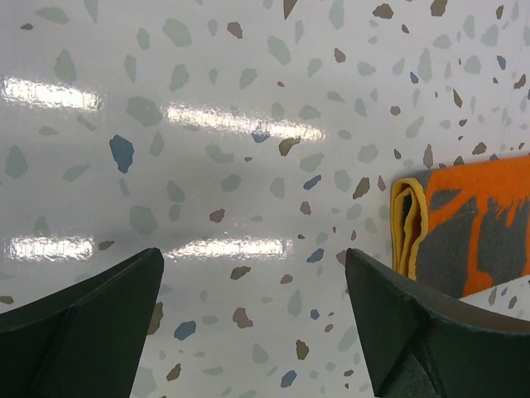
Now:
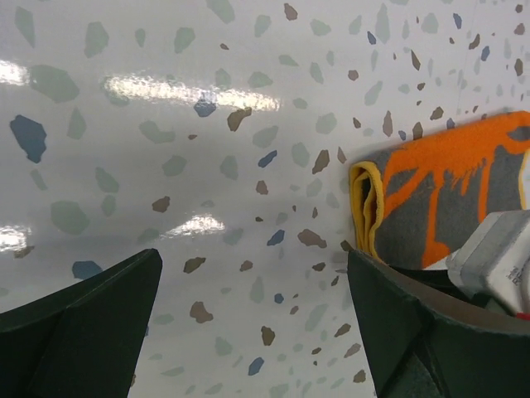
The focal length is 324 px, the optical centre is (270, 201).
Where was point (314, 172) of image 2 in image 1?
[354, 197]
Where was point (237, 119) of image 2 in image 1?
[287, 146]
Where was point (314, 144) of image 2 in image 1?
[355, 172]
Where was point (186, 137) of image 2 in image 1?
[243, 159]
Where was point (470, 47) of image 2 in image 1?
[515, 87]
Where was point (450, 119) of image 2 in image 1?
[493, 155]
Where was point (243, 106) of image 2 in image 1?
[294, 135]
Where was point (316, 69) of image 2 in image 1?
[361, 104]
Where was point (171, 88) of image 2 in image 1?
[234, 117]
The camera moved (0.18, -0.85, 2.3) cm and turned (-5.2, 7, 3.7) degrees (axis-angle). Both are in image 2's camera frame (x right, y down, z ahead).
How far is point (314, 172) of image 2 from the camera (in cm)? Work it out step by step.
In image 1: (354, 197)
Lens distortion: small
With the camera's turn undone = (354, 197) rotated by (5.2, -7, -3.7) degrees = (312, 164)
Parallax in y = 164 - 172 = -8 px, too small to triangulate
Depth by eye ≈ 23.9 cm
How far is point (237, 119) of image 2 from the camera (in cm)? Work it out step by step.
In image 1: (287, 146)
Lens distortion: small
With the camera's turn undone = (287, 146) rotated by (5.2, -7, -3.7) degrees = (243, 115)
Parallax in x = 243 - 237 = 6 px, too small to triangulate
Depth by eye ≈ 20.1 cm
